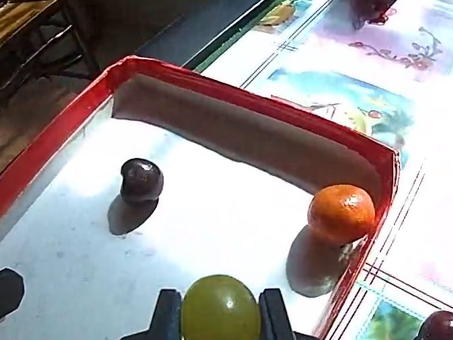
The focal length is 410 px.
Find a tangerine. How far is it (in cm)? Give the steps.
Position in the image: (342, 209)
Endpoints: (307, 215), (374, 215)
Apparent size = 374 - 307 = 67 px
Real size ≈ 3.4 cm
Distance = focal length * real size / apparent size = 410 * 3.4 / 67 = 20.8 cm
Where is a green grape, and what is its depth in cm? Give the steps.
Position in the image: (219, 310)
Endpoints: (180, 317), (260, 317)
Apparent size = 260 - 180 = 80 px
Real size ≈ 2.2 cm
Distance = focal length * real size / apparent size = 410 * 2.2 / 80 = 11.3 cm
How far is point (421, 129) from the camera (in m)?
0.253
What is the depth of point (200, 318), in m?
0.107
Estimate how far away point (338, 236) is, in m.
0.195
